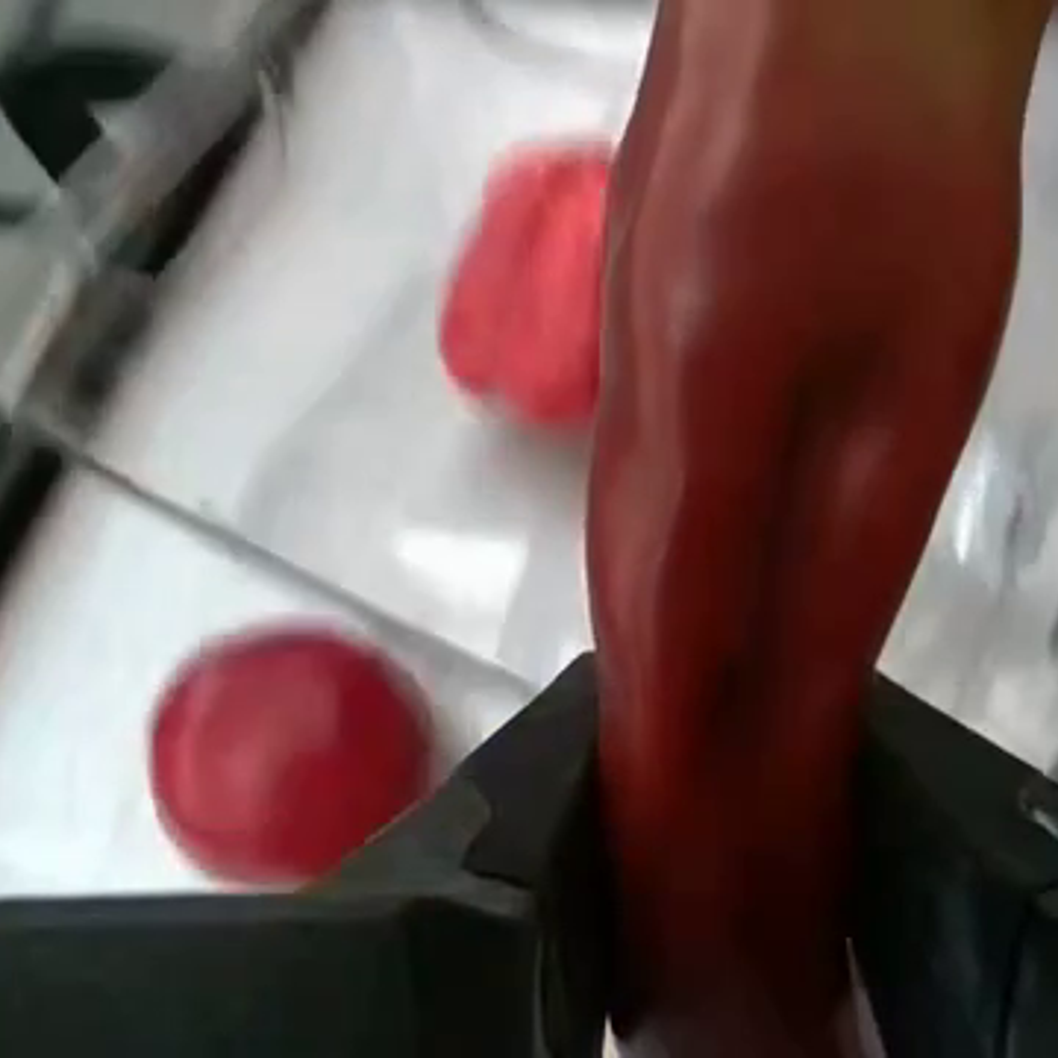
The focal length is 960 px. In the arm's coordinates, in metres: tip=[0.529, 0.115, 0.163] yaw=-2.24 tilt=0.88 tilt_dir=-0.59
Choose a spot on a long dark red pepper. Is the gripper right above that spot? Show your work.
Long dark red pepper: pixel (800, 442)
Spot straight below the gripper: (720, 703)
Offset right in the image ≈ 0.007 m
Offset up in the image ≈ 0.002 m
Image right, in the arm's axes = (cos(yaw), sin(yaw)) = (cos(-2.24), sin(-2.24)) = (-0.620, -0.784)
Image up, in the arm's axes = (-sin(yaw), cos(yaw)) = (0.784, -0.620)
Move = offset right × image right + offset up × image up = 0.007 × (-0.620, -0.784) + 0.002 × (0.784, -0.620) = (-0.003, -0.007) m
New position = tip + move = (0.529, 0.115) + (-0.003, -0.007) = (0.526, 0.108) m
Distance to move = √((-0.003)² + (-0.007)²) = 0.008 m
Lined up (within 0.02 m)? 0.008 < 0.02, so yes
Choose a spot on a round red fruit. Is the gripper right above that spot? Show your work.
Round red fruit: pixel (286, 747)
Spot straight below the gripper: (720, 703)
Offset right in the image ≈ -0.100 m
Offset up in the image ≈ 0.029 m (measured in the arm's xy plane; from this camera angle, the point appears below the landing spot)
Image right, in the arm's axes = (cos(yaw), sin(yaw)) = (cos(-2.24), sin(-2.24)) = (-0.620, -0.784)
Image up, in the arm's axes = (-sin(yaw), cos(yaw)) = (0.784, -0.620)
Move = offset right × image right + offset up × image up = -0.100 × (-0.620, -0.784) + 0.029 × (0.784, -0.620) = (0.085, 0.060) m
New position = tip + move = (0.529, 0.115) + (0.085, 0.060) = (0.614, 0.175) m
Distance to move = √(0.085² + 0.060²) = 0.104 m
Lined up (within 0.02 m)? 0.104 ≥ 0.02, so no
